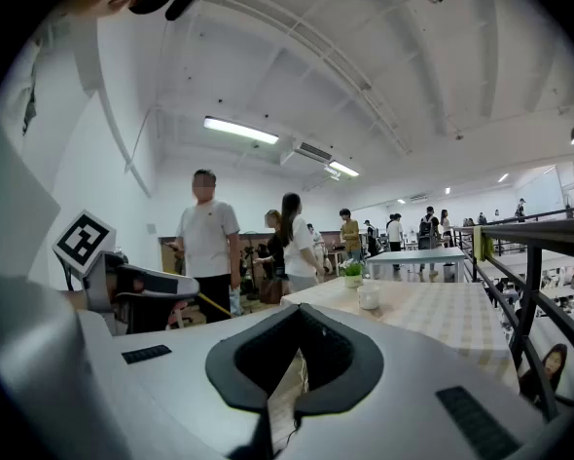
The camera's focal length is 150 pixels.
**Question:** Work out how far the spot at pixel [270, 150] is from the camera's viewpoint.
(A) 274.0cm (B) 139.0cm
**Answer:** (A) 274.0cm

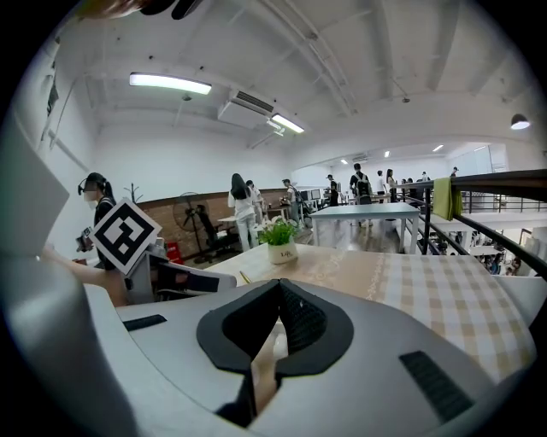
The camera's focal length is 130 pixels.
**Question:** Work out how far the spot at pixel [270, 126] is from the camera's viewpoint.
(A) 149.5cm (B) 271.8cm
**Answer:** (B) 271.8cm

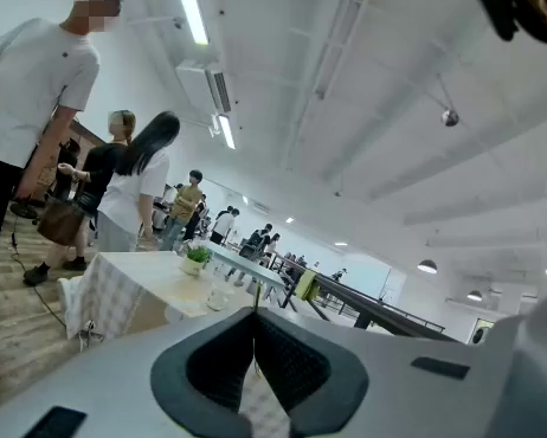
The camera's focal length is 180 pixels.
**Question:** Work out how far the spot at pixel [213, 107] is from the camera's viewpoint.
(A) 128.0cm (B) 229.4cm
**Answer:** (B) 229.4cm

